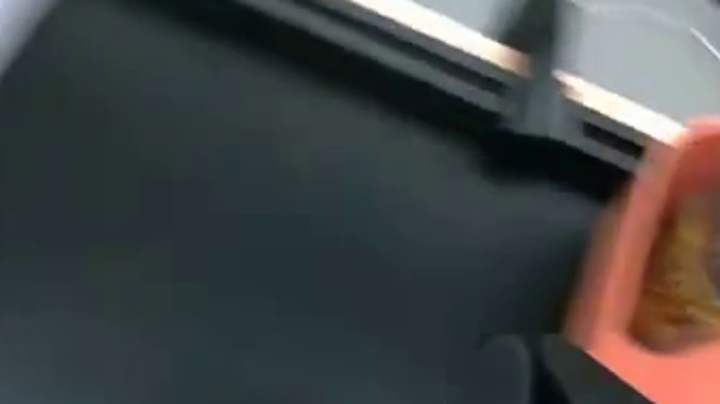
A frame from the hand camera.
Point (x=323, y=193): less than 30 centimeters from camera? Format: JSON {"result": true}
i need the depth for point (x=377, y=41)
In cm, please. Format: JSON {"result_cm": 26.3}
Based on this photo, what's the distance between point (x=323, y=193) and point (x=82, y=172)? In cm, please. Format: JSON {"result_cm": 7.9}
what is distance between point (x=385, y=65) and point (x=377, y=41)
In cm, please. Format: JSON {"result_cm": 1.0}
Are the camera and point (x=82, y=172) separated by more than 60 centimeters? Format: JSON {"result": false}
